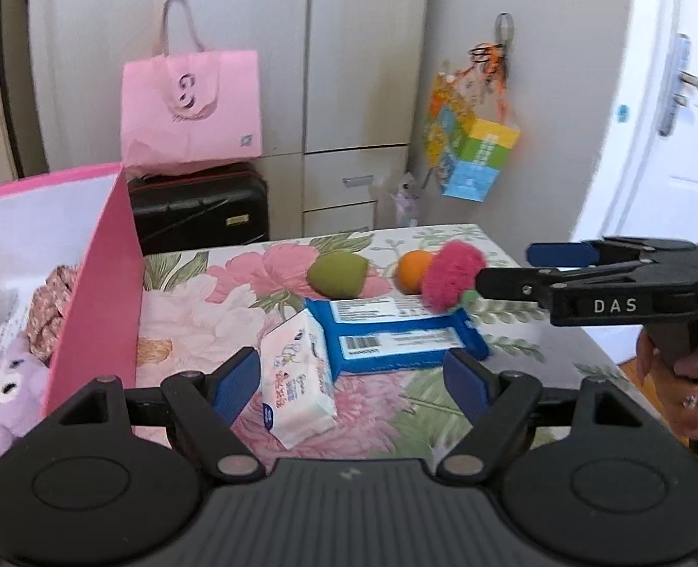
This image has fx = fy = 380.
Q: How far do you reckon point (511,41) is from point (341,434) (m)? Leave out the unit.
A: 0.818
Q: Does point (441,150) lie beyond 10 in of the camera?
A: Yes
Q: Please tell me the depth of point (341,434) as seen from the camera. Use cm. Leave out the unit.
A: 23.1
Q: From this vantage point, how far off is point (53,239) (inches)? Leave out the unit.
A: 11.0
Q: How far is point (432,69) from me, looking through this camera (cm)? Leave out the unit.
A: 94.7
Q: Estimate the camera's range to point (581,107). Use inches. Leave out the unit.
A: 21.2
